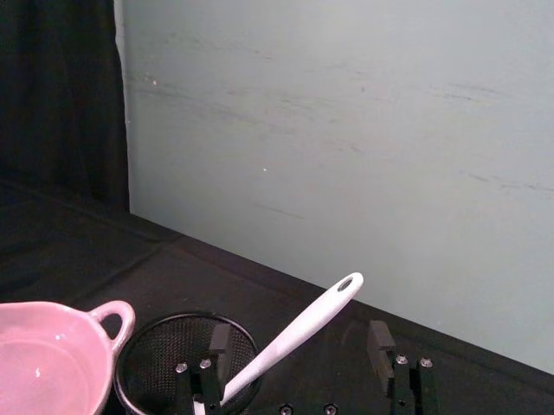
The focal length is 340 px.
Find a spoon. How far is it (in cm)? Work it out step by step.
Position in the image: (299, 329)
Edge pixels: (283, 331), (298, 347)
Size in the image = sqrt((298 - 283)^2 + (347 - 331)^2) = 22 px
Real size: about 1.3 cm
Distance from the camera = focal length * real size / size in the image = 340 * 1.3 / 22 = 20.1 cm
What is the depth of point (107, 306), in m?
0.283
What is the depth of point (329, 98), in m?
0.687
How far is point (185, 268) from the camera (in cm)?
46.1
